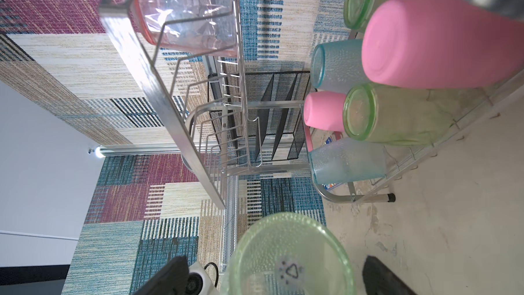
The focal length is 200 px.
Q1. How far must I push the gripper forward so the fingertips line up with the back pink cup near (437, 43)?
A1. 9.6 centimeters.

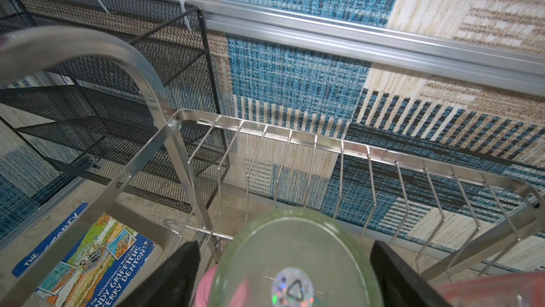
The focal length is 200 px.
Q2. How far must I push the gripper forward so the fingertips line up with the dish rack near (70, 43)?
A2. 4.6 centimeters.

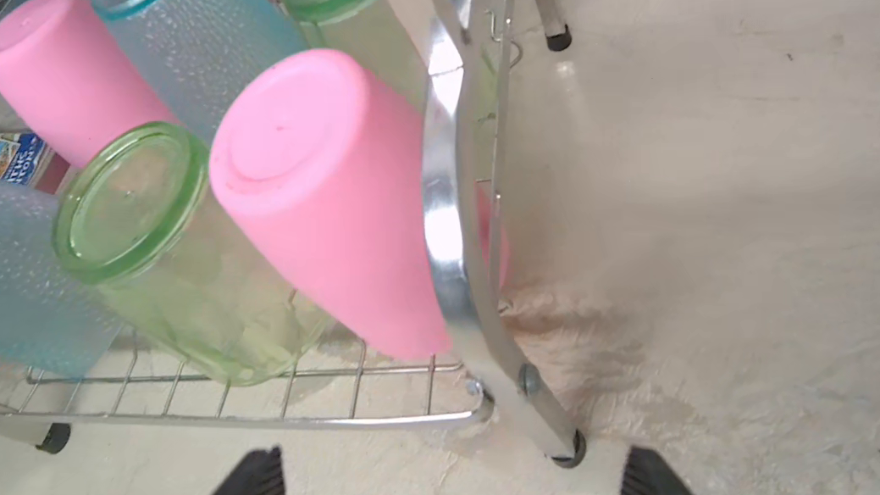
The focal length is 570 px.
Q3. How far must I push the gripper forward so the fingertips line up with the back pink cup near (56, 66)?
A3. 22.6 centimeters.

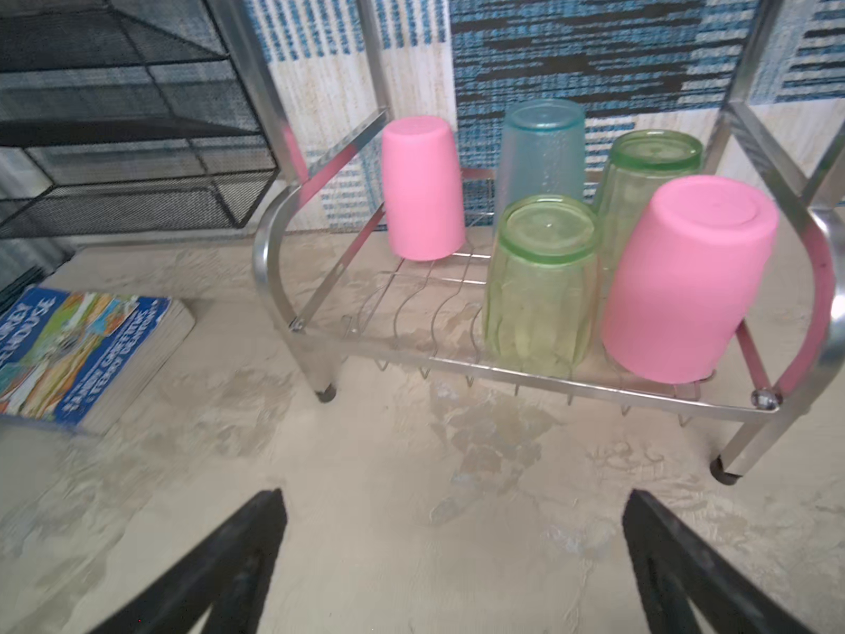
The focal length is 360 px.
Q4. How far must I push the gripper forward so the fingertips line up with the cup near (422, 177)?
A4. 25.2 centimeters.

